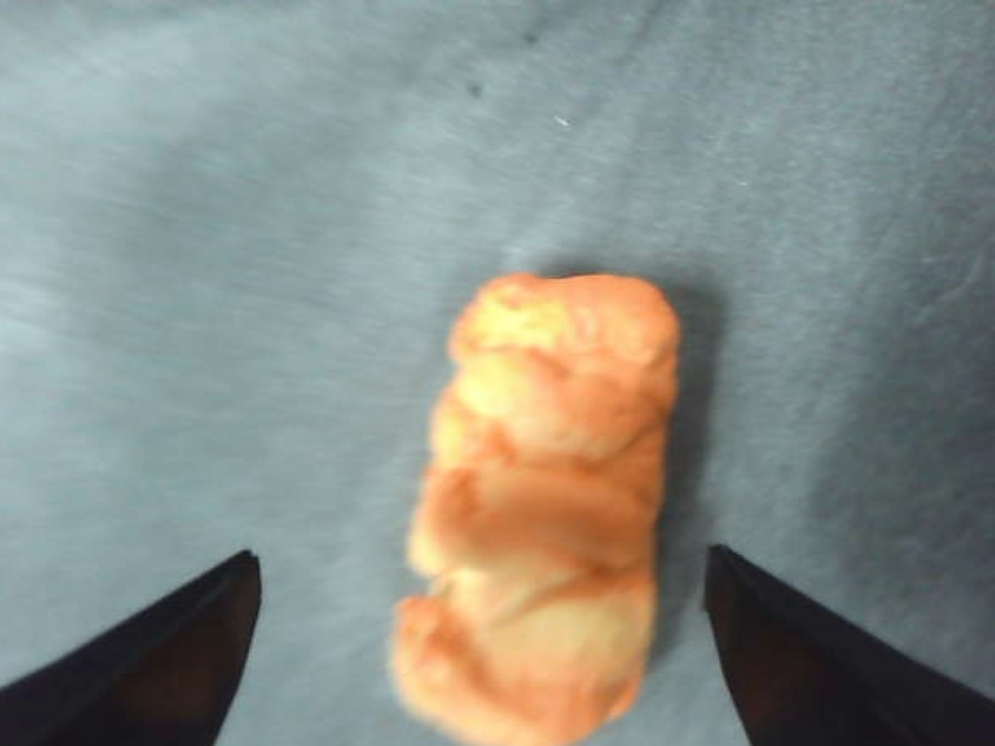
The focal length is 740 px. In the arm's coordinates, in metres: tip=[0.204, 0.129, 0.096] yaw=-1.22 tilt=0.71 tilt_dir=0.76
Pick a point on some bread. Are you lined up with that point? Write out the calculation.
Bread: pixel (542, 504)
Where the gripper would land if lowered straight down: (544, 579)
Gap right in the image ≈ 0.000 m
Gap up in the image ≈ 0.016 m
Image right, in the arm's axes = (cos(yaw), sin(yaw)) = (cos(-1.22), sin(-1.22)) = (0.344, -0.939)
Image up, in the arm's axes = (-sin(yaw), cos(yaw)) = (0.939, 0.344)
Move = gap right × image right + gap up × image up = 0.000 × (0.344, -0.939) + 0.016 × (0.939, 0.344) = (0.015, 0.006) m
Goal = tip + move = (0.204, 0.129) + (0.015, 0.006) = (0.219, 0.135) m
Distance to move = √(0.015² + 0.006²) = 0.016 m
Lined up (within 0.02 m)? 0.016 < 0.02, so yes
